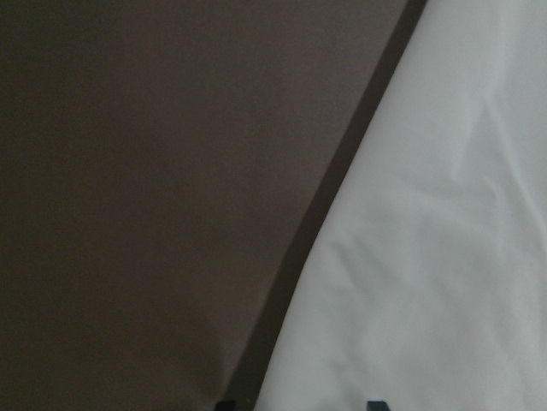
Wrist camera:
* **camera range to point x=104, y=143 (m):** 0.147
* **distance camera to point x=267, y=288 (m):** 0.163
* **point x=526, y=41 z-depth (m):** 0.190
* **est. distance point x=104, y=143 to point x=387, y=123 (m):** 0.116
